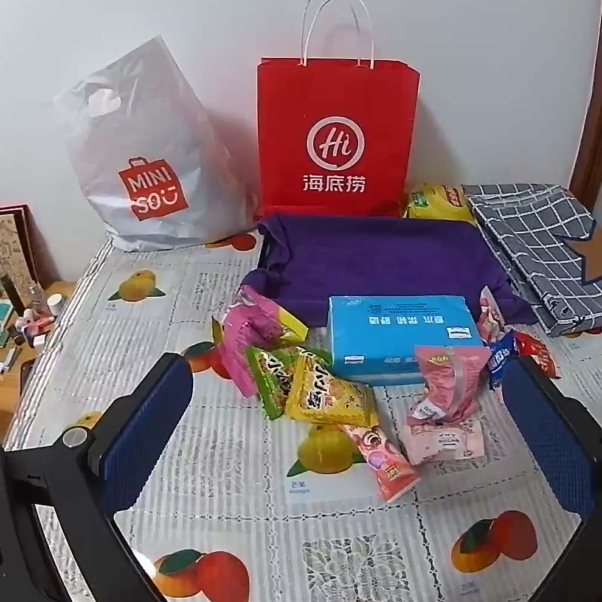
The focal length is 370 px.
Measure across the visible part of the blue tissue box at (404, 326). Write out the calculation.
True span ≈ 9.3 cm
Endpoints: (404, 296), (404, 383)
Span in pixels = 383 − 296 = 87 px
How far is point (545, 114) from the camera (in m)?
0.671
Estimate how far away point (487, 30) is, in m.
0.569
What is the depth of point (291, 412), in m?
0.329
